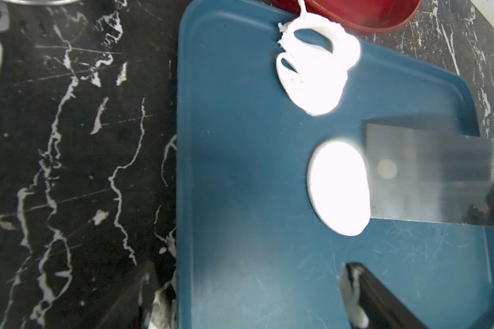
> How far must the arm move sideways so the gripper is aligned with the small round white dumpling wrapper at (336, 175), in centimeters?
right by 6.4 centimeters
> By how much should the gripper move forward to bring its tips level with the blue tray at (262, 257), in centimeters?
3.9 centimeters
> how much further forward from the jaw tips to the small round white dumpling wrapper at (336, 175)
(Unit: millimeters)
89 millimeters
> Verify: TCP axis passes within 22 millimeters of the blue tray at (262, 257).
no
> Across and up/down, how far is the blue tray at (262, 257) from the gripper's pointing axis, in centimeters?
right by 0.7 centimeters, down by 4.0 centimeters
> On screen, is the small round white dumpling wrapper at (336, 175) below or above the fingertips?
above
